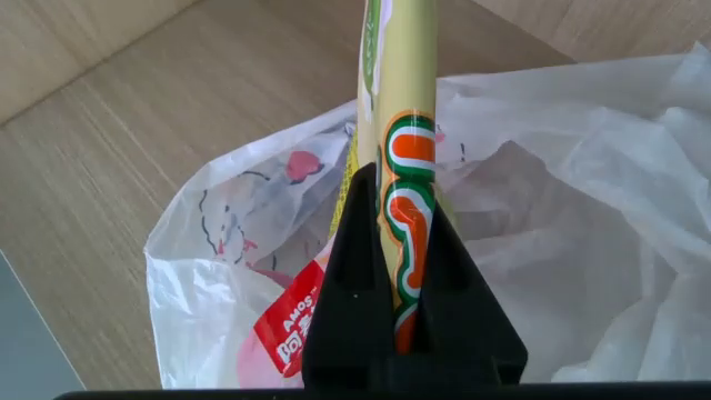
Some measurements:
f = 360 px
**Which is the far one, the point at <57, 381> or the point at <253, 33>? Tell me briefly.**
Farther: the point at <253, 33>

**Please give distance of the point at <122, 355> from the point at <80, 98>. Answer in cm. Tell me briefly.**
21.5 cm or so.

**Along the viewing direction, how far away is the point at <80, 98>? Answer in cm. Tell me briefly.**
Close to 30.4 cm.

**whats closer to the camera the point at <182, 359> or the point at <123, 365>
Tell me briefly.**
The closer one is the point at <182, 359>.

